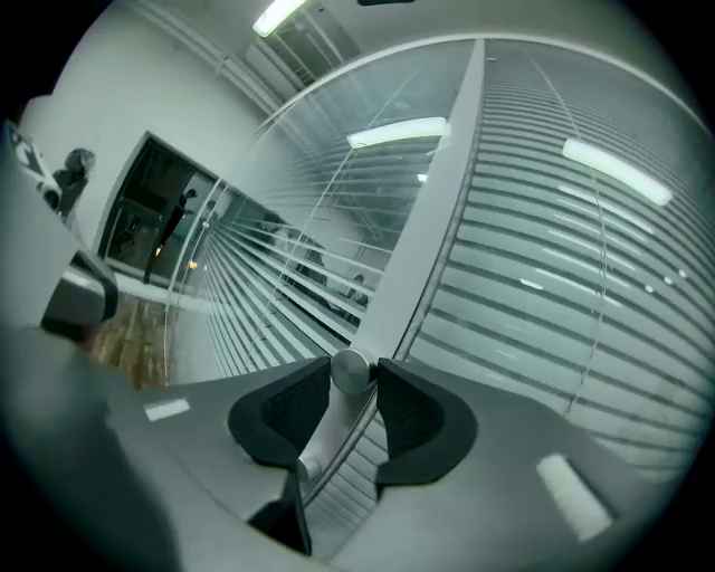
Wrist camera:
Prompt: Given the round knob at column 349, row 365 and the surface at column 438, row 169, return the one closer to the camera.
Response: The round knob at column 349, row 365

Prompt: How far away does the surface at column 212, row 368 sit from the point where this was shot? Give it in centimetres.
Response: 29.3 centimetres

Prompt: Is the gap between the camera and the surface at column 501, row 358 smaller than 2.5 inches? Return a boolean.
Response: False

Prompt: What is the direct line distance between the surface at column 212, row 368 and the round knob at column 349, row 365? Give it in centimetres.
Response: 40.7 centimetres

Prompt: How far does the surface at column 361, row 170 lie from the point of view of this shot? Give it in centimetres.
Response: 22.7 centimetres

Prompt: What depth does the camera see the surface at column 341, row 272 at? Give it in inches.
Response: 7.5 inches

